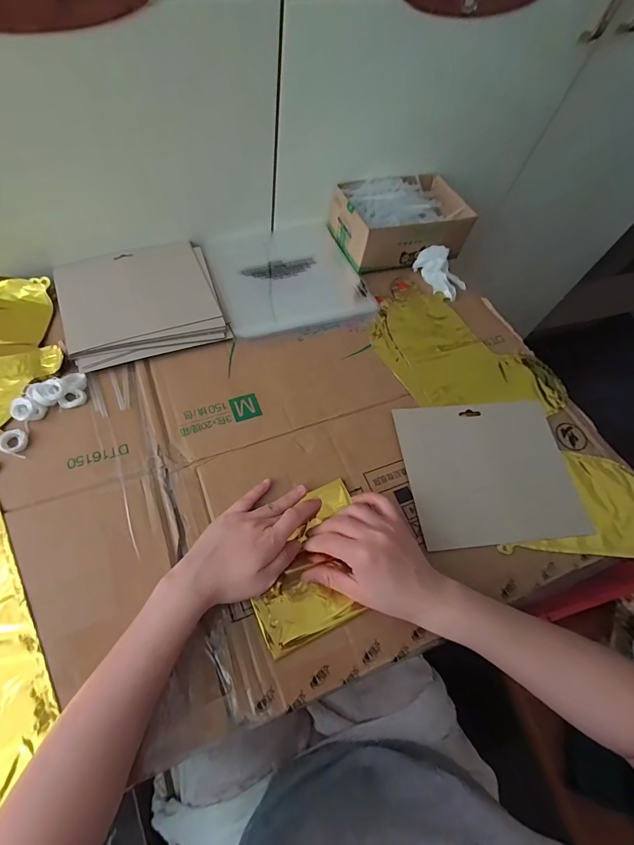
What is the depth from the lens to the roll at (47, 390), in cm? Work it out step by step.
Edge pixels: (26, 394), (61, 383)
Real span parallel to the image plane ~ 4.2 cm
Apparent span = sqrt((61 - 26)**2 + (394 - 383)**2) = 37 px
Focal length ~ 380 px
Distance from the camera = focal length * real span / apparent span = 380 * 4.2 / 37 = 43.1 cm
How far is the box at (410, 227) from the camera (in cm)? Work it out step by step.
Edge pixels: (329, 232), (475, 212)
Real span parallel to the image plane ~ 23.0 cm
Apparent span = sqrt((475 - 329)**2 + (232 - 212)**2) = 147 px
Distance from the camera = focal length * real span / apparent span = 380 * 23.0 / 147 = 59.5 cm
